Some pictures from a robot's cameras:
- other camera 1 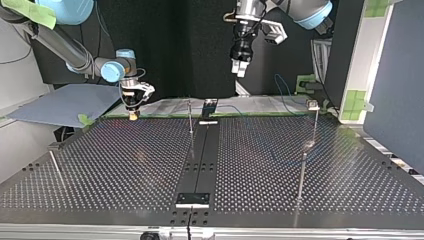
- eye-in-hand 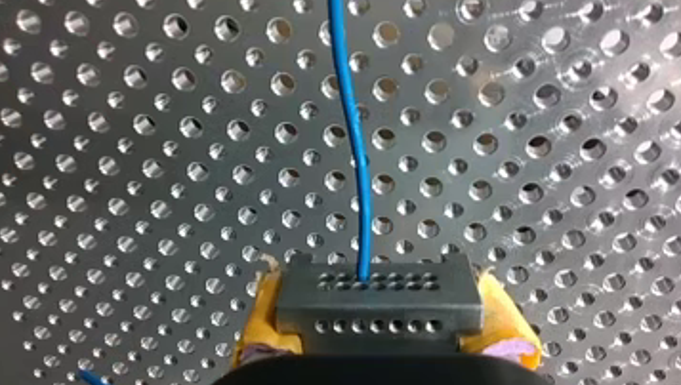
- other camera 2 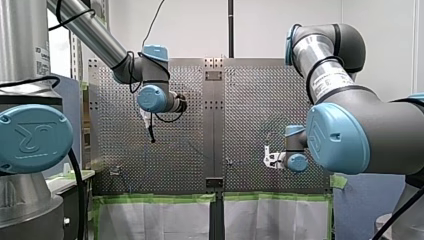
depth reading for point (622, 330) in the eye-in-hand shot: 252 millimeters
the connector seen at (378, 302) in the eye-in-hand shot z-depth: 120 millimeters
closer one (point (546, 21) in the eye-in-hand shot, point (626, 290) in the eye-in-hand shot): Point (546, 21) in the eye-in-hand shot
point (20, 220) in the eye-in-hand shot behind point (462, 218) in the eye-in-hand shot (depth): 42 millimeters
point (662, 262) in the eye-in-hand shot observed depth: 234 millimeters
